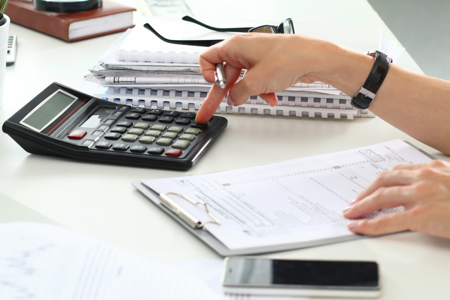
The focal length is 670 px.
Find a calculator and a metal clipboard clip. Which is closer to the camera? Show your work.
Calculator: pixel (110, 131), depth ≈ 70.3 cm
Metal clipboard clip: pixel (186, 213), depth ≈ 58.6 cm
Comparison: 58.6 < 70.3
Closer to the camera: metal clipboard clip
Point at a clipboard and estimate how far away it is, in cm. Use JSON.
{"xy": [217, 244], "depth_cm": 56.0}
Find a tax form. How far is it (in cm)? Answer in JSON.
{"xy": [288, 196], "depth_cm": 61.6}
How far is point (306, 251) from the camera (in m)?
0.560
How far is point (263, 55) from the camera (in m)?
0.708
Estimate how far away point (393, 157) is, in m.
0.684
